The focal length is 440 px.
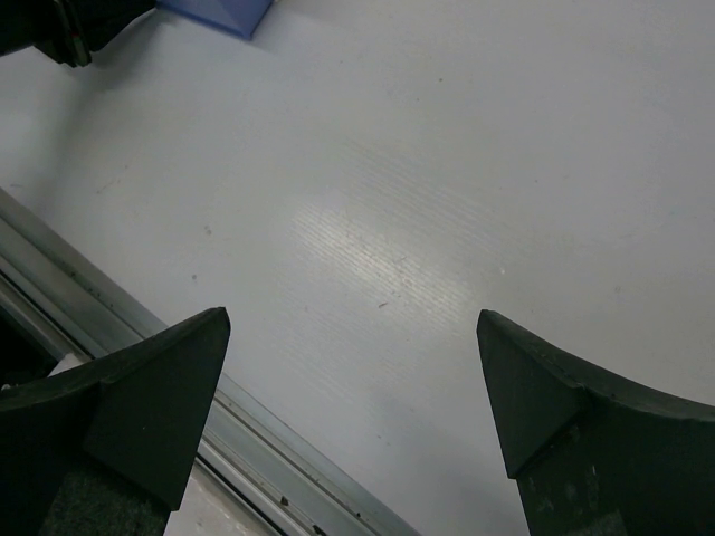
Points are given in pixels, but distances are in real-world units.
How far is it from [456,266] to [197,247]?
214mm

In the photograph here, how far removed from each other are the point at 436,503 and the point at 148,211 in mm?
331

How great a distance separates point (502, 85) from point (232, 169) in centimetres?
22.7

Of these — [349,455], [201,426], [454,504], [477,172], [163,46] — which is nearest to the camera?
[201,426]

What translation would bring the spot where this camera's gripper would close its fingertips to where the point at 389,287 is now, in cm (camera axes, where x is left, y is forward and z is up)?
(-2.1, 16.4, 0.3)

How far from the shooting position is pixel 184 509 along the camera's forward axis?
12.21 inches

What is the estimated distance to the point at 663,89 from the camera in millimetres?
293

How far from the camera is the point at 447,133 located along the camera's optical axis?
329 mm

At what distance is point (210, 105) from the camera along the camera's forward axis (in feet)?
1.31

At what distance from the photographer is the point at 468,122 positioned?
326 mm

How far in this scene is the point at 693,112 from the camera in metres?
0.28

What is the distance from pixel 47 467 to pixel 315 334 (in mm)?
252

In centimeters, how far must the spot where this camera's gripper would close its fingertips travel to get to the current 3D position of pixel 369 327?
16.4

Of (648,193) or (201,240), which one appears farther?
(201,240)

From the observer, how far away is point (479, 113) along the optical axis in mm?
325

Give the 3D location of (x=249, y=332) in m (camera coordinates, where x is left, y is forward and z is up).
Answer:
(0.090, 0.335, -0.051)

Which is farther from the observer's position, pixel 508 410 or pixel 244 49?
pixel 244 49

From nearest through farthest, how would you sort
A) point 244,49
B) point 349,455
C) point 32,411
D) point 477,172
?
point 32,411 → point 349,455 → point 477,172 → point 244,49

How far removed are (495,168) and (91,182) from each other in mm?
372

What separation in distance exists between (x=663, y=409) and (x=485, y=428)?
0.23 meters

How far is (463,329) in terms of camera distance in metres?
0.29

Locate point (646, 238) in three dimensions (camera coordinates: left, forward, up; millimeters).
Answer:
(-177, 275, 17)

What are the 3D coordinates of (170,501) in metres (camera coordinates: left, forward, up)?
(0.050, 0.110, -0.060)

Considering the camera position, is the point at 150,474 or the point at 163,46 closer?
the point at 150,474

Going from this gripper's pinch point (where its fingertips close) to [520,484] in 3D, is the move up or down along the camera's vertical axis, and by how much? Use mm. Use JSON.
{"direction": "down", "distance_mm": 35}

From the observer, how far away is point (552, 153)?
0.996ft

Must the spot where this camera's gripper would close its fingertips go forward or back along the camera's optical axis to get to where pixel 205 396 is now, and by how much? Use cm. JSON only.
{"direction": "back", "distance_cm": 1.8}
